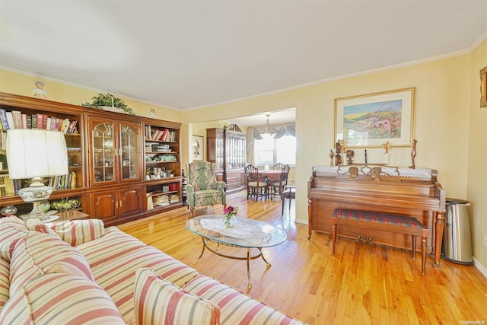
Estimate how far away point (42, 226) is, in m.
1.358
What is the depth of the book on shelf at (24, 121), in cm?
247.7
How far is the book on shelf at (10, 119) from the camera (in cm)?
236.9
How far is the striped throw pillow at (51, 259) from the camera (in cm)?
83.6
